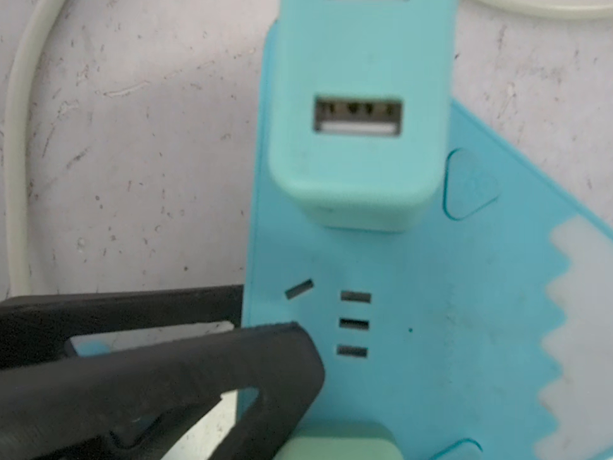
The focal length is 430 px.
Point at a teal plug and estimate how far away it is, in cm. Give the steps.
Position in the image: (361, 84)
Edge pixels: (274, 59), (451, 71)
Size in the image = sqrt((451 - 274)^2 + (71 - 59)^2) = 177 px
Physical size ≈ 2.6 cm
Depth = focal length * physical size / size in the image = 430 * 2.6 / 177 = 6.3 cm
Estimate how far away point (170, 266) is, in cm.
17.4
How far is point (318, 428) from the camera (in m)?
0.101
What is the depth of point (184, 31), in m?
0.169
